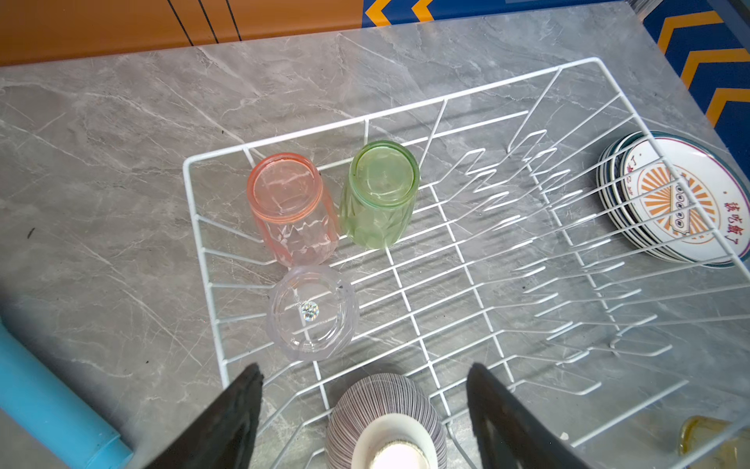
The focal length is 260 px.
Question: In a y-up frame laid over the photo, is the y component of the offset vector from the light-blue cylinder located at column 58, row 425 toward the green tumbler located at column 381, row 188 positive or negative? Answer in JSON.
Answer: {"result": "positive"}

Question: If the light-blue cylinder located at column 58, row 425 and the pink tumbler located at column 287, row 192 are sorted by x with reverse=True, which ends up last, the pink tumbler located at column 287, row 192 or the light-blue cylinder located at column 58, row 425? Answer in JSON.
Answer: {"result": "the light-blue cylinder"}

Question: To wedge a folded napkin into the gap between the pink tumbler located at column 287, row 192 and the light-blue cylinder located at column 58, row 425, which side of the light-blue cylinder located at column 58, row 425 should it go against, from the camera's view: right or left? Answer in JSON.
Answer: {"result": "right"}

